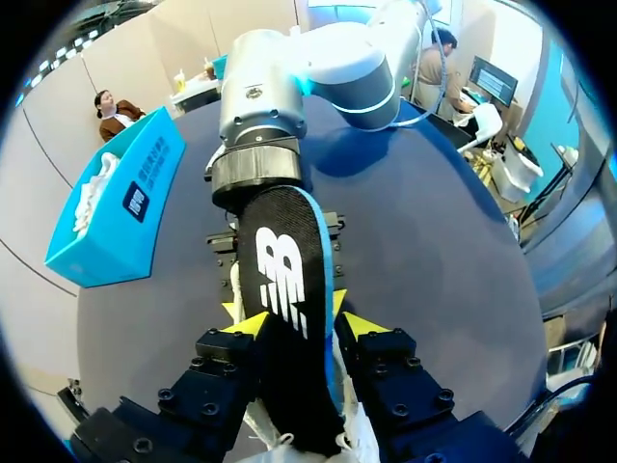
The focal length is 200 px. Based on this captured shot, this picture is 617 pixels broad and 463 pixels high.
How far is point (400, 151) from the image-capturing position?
34.3cm

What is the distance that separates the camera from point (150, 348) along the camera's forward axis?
199 millimetres

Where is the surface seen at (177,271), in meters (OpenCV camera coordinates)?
(-0.193, 0.052, 0.259)

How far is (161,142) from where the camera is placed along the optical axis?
1.050 ft

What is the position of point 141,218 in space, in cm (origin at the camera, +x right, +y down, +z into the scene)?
(-27.4, -3.0, 25.5)

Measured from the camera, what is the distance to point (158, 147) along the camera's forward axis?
0.311m

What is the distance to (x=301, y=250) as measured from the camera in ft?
0.357

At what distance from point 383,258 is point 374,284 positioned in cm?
3.7

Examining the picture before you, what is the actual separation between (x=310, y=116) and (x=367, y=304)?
0.429m

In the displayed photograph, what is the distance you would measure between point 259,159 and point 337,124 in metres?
0.361

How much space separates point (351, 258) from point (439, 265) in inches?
4.83

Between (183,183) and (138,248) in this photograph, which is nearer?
(138,248)

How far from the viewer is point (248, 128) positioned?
16.8cm

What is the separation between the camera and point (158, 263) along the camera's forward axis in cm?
26.7

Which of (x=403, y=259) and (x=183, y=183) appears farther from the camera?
(x=183, y=183)

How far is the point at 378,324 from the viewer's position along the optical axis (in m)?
0.204

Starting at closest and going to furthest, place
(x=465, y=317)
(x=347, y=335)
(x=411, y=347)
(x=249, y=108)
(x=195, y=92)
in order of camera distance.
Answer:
1. (x=411, y=347)
2. (x=347, y=335)
3. (x=249, y=108)
4. (x=465, y=317)
5. (x=195, y=92)
